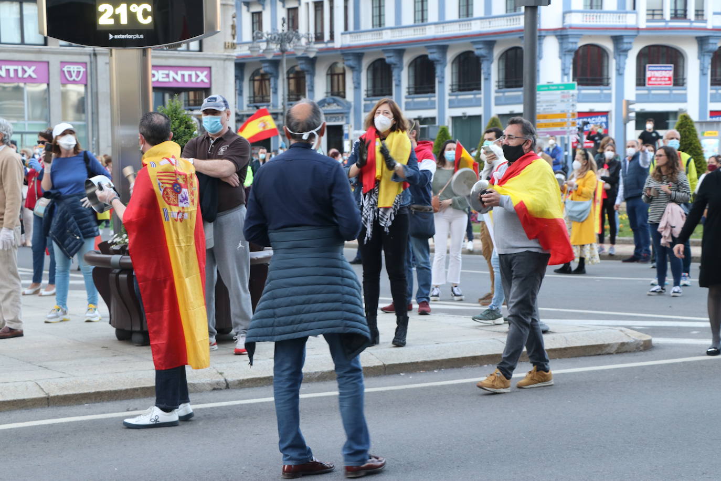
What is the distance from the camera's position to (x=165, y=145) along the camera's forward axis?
19.9 feet

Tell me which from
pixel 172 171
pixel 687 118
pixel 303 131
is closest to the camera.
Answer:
pixel 303 131

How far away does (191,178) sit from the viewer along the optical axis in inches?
244

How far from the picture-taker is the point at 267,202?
5.02m

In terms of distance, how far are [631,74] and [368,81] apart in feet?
48.7

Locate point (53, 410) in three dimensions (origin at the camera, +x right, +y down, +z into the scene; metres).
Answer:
(-2.06, 1.14, 6.60)

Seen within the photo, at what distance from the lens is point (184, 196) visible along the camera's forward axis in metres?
6.08

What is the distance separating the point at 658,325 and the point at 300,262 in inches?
247

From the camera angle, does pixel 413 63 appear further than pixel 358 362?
Yes

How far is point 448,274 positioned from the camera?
11.7 meters

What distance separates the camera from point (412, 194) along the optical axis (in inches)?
428

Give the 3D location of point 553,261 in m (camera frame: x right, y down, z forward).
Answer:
(1.35, 0.15, 6.86)

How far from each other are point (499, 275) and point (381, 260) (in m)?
1.67

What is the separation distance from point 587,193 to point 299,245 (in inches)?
418

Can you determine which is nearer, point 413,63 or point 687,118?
point 687,118

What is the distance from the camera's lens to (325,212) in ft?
16.4

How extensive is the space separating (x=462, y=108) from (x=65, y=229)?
144 ft

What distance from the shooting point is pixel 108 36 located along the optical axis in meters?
8.87

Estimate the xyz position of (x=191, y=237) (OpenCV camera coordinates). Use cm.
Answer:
(-105, -2, 612)

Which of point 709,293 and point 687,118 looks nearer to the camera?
point 709,293

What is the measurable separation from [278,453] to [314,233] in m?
1.36

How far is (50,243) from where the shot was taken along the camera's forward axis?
39.8 feet

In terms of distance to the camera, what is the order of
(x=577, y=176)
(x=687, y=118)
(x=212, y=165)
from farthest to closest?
(x=687, y=118)
(x=577, y=176)
(x=212, y=165)
